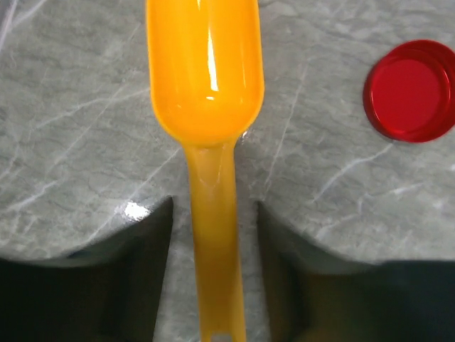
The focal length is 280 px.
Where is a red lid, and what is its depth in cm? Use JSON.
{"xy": [409, 85], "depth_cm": 18.7}
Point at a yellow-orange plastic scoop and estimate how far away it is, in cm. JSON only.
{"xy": [204, 42], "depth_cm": 11.9}
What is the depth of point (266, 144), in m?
0.19
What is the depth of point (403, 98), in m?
0.19
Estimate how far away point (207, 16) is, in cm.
11.7
